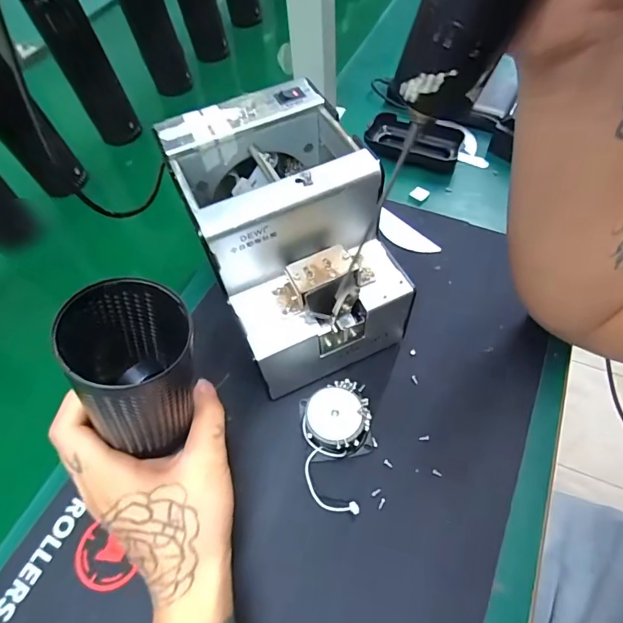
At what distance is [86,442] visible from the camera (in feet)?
0.73

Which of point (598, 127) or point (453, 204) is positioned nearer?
point (598, 127)

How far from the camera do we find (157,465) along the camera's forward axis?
23.2 cm

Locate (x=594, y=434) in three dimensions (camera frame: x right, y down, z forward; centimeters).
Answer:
(71.2, 30.9, 105.5)

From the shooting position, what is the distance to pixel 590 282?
25.6 centimetres

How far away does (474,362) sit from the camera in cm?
35.6

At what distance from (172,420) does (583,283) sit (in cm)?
26.0

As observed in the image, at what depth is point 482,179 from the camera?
481 mm

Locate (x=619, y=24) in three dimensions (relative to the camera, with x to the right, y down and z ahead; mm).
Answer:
(104, -96, 144)

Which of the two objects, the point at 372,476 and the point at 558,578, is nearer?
the point at 372,476

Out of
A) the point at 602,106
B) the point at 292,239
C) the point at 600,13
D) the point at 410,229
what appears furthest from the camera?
the point at 410,229

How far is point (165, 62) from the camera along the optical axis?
62.0 centimetres

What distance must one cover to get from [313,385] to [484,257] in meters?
0.22

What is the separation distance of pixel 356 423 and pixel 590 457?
3.346 ft

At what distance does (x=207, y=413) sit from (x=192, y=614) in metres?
0.10

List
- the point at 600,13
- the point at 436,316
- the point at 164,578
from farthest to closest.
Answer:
1. the point at 436,316
2. the point at 164,578
3. the point at 600,13

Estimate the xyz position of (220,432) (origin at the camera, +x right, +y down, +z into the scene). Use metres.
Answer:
(-0.054, 0.072, 0.250)

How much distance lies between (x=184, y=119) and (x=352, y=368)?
0.762 feet

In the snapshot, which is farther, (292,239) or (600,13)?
(292,239)

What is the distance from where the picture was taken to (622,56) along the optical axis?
0.15m

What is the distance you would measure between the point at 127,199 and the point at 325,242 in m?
0.46

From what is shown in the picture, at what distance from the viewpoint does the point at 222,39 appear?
0.69 metres

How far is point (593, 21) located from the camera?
0.473 feet
